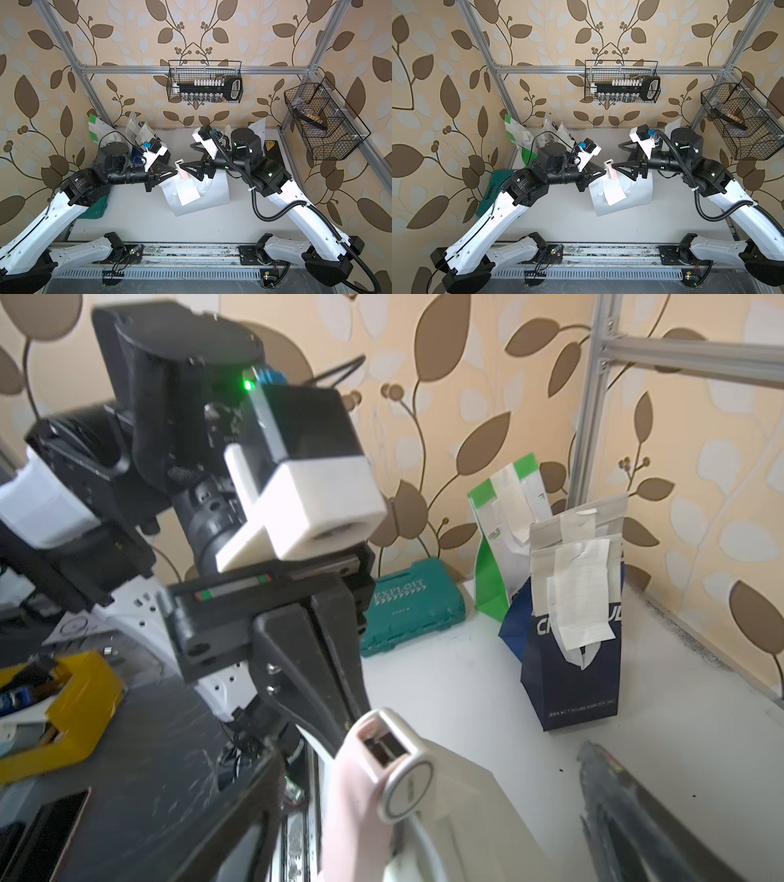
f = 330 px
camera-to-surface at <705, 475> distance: 49cm.
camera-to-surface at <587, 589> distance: 42cm.
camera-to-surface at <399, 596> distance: 73cm.
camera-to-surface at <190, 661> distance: 16cm.
